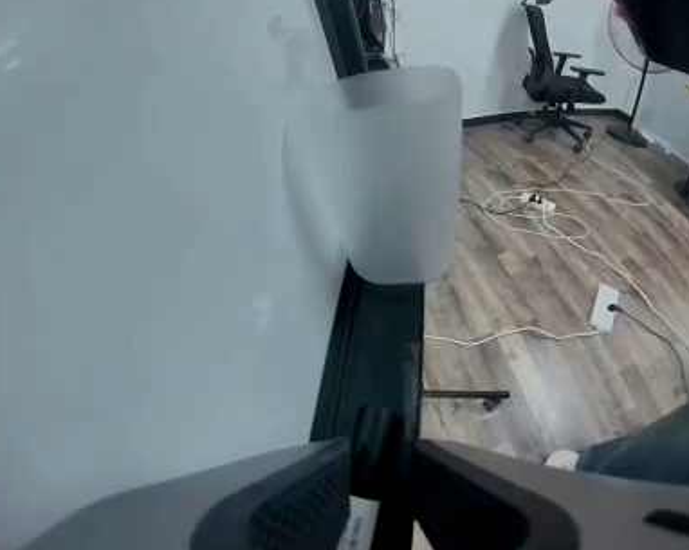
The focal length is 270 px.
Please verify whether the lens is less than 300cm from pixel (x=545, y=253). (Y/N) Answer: Y
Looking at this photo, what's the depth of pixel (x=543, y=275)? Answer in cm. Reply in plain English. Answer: From the lens, pixel (x=543, y=275) is about 114.0cm away.
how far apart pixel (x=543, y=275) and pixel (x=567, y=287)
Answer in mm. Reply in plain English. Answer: Measured point to point, pixel (x=543, y=275) and pixel (x=567, y=287) are 132mm apart.
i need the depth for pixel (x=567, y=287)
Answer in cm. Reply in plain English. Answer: The camera is separated from pixel (x=567, y=287) by 105.9cm.
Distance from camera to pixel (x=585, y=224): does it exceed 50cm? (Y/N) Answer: Y
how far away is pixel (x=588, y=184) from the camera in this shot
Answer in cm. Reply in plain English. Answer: The depth of pixel (x=588, y=184) is 146.4cm.
